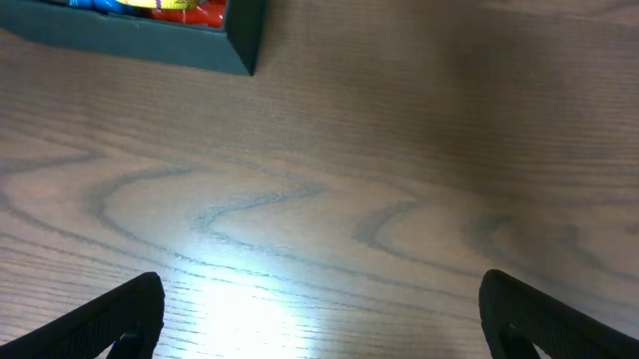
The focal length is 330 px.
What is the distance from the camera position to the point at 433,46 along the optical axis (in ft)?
0.921

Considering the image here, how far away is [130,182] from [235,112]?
110 millimetres

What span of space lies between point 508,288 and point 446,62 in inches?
9.66

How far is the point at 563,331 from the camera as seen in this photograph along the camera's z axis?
0.207 feet

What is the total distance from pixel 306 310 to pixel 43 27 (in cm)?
30.3

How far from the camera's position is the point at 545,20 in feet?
0.919

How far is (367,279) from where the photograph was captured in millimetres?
272

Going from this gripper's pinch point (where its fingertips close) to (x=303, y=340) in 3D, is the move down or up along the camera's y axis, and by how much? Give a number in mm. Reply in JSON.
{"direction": "down", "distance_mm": 101}

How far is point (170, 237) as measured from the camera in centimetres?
27.6

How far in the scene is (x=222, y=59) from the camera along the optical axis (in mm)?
251

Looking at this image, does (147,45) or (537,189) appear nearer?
(147,45)

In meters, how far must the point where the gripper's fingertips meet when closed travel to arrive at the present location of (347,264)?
0.184

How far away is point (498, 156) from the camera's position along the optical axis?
0.275 meters

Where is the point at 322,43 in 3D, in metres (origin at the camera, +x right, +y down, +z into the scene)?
(0.006, -0.118, 0.282)

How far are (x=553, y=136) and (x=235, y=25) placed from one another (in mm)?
273

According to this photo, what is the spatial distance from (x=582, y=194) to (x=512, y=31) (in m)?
0.153

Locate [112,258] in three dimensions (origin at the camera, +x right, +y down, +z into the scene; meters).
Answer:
(-0.176, 0.070, 0.276)

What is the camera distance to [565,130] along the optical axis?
275mm

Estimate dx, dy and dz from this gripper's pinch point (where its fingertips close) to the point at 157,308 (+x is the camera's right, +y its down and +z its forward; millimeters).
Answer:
(-46, 3, -2)

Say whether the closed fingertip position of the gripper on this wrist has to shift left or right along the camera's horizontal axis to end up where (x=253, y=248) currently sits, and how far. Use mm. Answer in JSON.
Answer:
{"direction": "left", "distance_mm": 54}

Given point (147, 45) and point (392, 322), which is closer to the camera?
point (147, 45)

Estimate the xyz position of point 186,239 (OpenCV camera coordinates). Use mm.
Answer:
(-111, 53, 276)

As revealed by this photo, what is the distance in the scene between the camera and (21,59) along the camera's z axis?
28.6 cm

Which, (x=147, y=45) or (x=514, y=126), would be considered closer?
(x=147, y=45)

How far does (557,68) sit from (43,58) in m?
0.452
